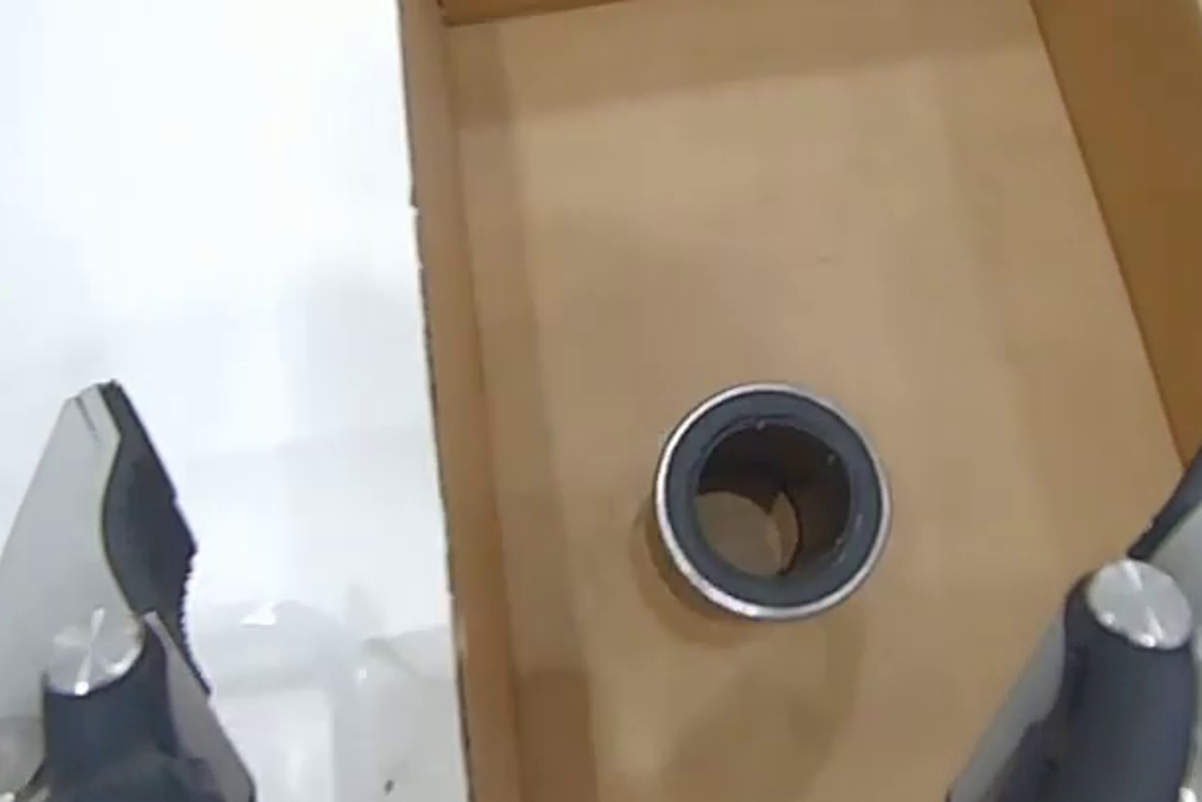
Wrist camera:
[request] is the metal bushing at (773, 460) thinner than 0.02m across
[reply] No.
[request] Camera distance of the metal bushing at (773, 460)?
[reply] 227mm.
